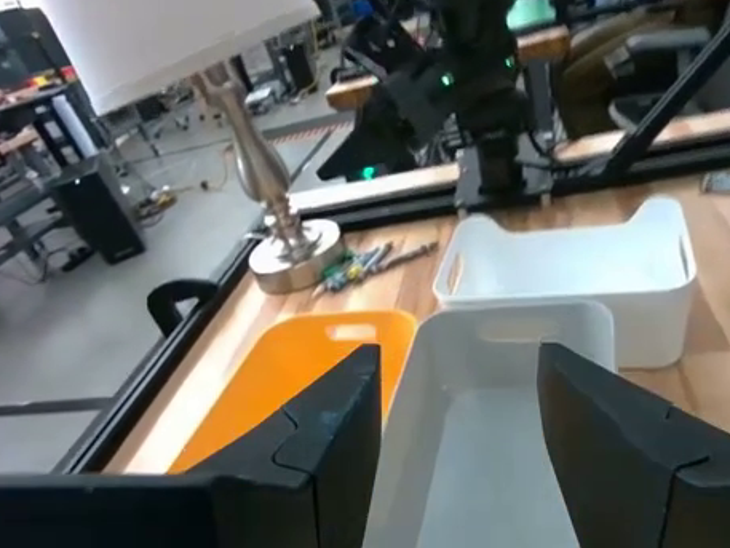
I want to know how far the grey tray near (486, 420) is from the camera. Use inches. -> 15.3
Judging by depth only, is point (51, 350) nearer to the viewer than point (304, 131)? -> yep
How far does point (649, 323) lie from the point of view of this shot (inches)? -> 13.7
If I'm looking through this camera, how far away is point (352, 444) (inches)? -> 3.0
Please compare point (395, 48) and point (571, 392) and say which is nearer to the camera. -> point (571, 392)
Taking depth into account, what's the distance between the grey tray near (486, 420) and point (649, 323) (inches)? -> 5.5
How far does point (59, 403) lie from the point of view of this shot (inches)? -> 91.9
How far is point (395, 48) to point (51, 350) (inches)? -> 114.0
